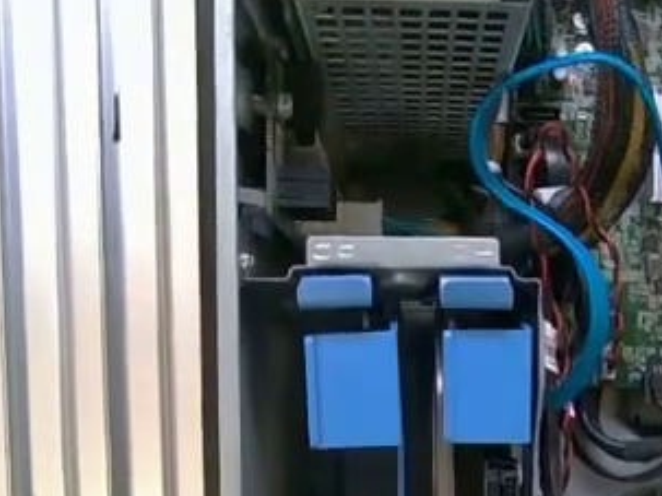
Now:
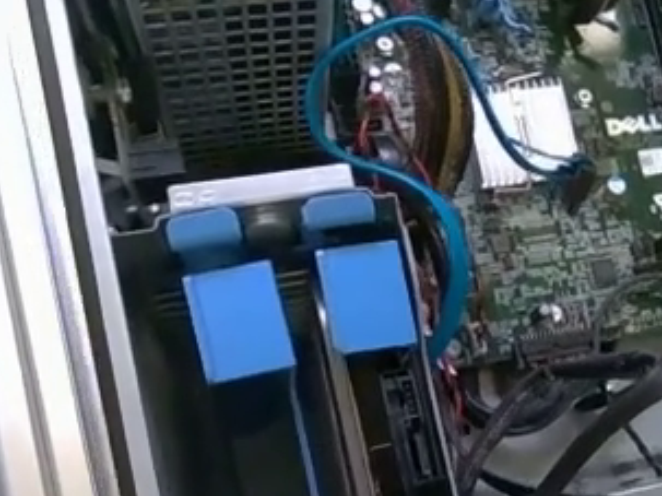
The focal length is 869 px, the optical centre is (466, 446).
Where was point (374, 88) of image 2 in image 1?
[559, 75]
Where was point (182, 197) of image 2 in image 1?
[320, 249]
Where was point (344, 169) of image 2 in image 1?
[491, 238]
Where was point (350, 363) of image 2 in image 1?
[457, 449]
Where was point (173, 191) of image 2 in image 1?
[313, 240]
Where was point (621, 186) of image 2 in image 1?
out of view
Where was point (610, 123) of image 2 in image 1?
out of view
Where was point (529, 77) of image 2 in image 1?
out of view
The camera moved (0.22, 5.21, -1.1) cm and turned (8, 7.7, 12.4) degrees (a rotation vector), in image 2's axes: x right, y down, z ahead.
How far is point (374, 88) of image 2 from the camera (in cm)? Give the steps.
In image 1: (559, 75)
Lens distortion: small
Without the rotation = (559, 75) rotated by (-8, -7.7, -12.4) degrees = (376, 212)
Parallax in y = 212 - 88 = 124 px
Pixels from centre = 212 - 446 = -234 px
Depth = (focal length * move down - pixels from centre * move ahead) / parallax = (869 * 5.21 - (-234) * (-1.1)) / 124 = (4527.49 - 257.4) / 124 = 4270.09 / 124 = 34.4 cm
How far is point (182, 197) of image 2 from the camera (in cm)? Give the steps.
In image 1: (320, 249)
Lens distortion: small
Without the rotation = (320, 249) rotated by (-8, -7.7, -12.4) degrees = (174, 417)
Parallax in y = 417 - 197 = 220 px
Pixels from centre = 417 - 446 = -29 px
Depth = (focal length * move down - pixels from centre * move ahead) / parallax = (869 * 5.21 - (-29) * (-1.1)) / 220 = (4527.49 - 31.9) / 220 = 4495.59 / 220 = 20.4 cm
